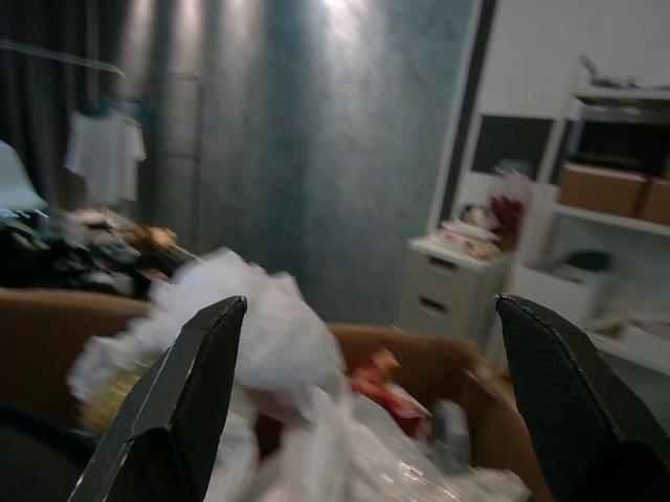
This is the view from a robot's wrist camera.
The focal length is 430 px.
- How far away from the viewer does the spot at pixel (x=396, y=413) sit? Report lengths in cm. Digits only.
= 34
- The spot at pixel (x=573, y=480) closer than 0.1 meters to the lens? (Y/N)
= Y
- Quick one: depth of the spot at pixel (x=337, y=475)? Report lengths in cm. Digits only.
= 22
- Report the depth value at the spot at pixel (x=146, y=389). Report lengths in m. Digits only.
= 0.07
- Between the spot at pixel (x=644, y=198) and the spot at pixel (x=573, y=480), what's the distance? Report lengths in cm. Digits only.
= 132
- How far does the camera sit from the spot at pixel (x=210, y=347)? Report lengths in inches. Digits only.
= 3
